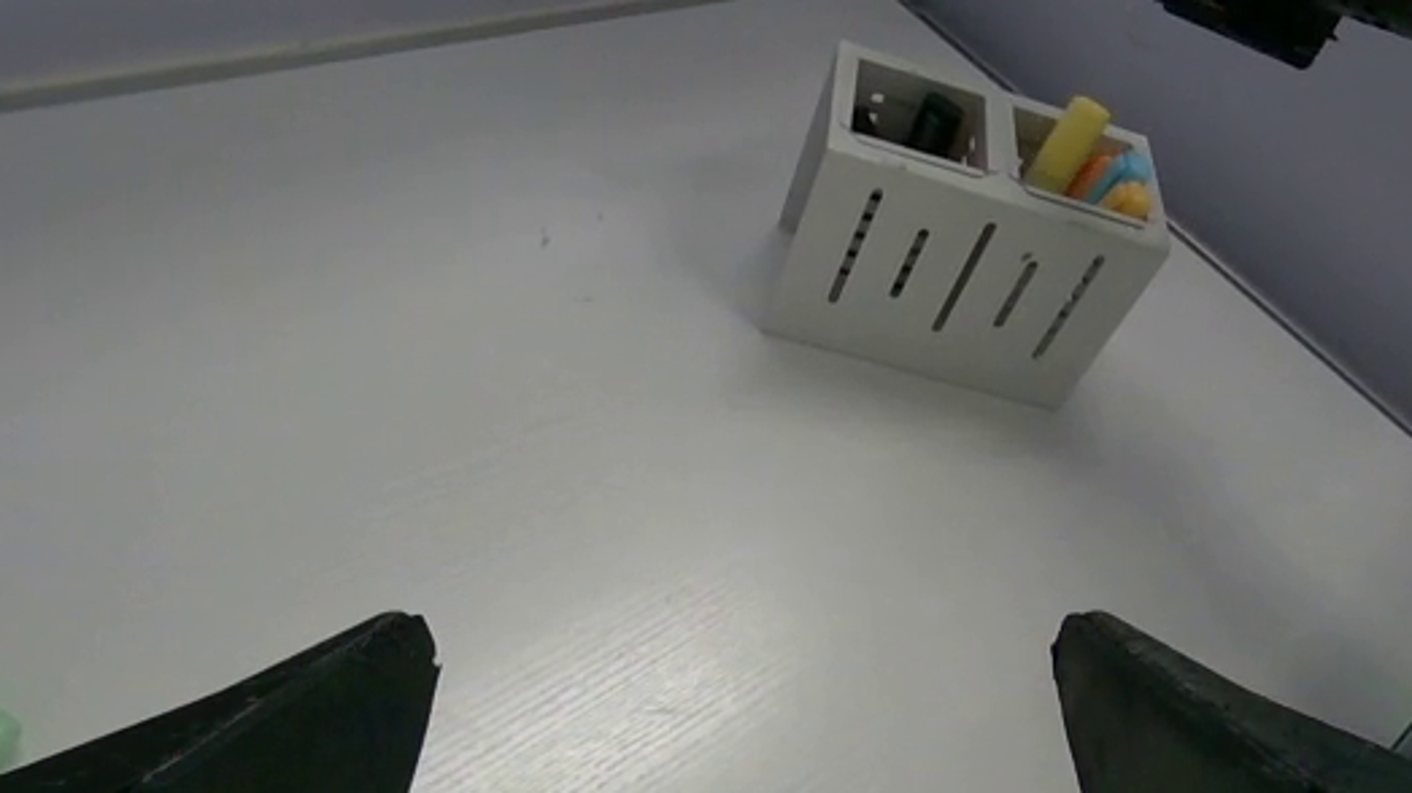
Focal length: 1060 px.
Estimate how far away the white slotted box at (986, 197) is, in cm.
58.5
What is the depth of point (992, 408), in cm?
62.7
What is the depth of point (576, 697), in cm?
44.3
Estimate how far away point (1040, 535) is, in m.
0.58
